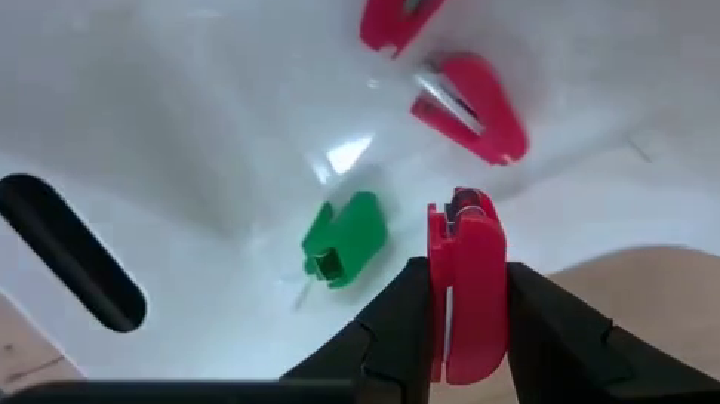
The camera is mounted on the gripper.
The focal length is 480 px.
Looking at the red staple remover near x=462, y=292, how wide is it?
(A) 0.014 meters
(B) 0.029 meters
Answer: A
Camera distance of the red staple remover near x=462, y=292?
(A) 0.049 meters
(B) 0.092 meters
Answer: B
